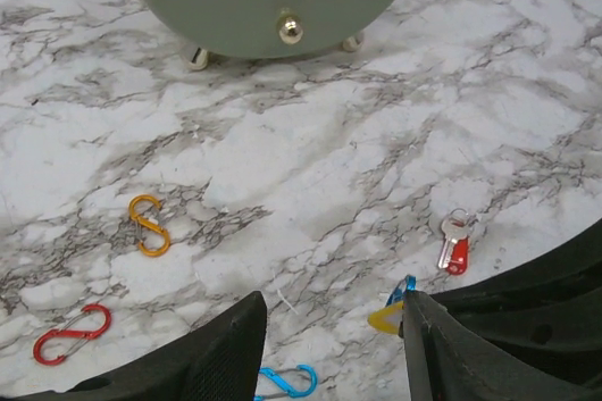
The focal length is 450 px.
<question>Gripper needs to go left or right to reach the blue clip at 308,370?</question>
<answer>Left</answer>
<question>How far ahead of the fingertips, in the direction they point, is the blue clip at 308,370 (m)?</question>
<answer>About 0.055 meters</answer>
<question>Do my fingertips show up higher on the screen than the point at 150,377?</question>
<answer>Yes</answer>
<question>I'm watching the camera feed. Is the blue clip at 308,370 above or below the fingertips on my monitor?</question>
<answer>Below</answer>
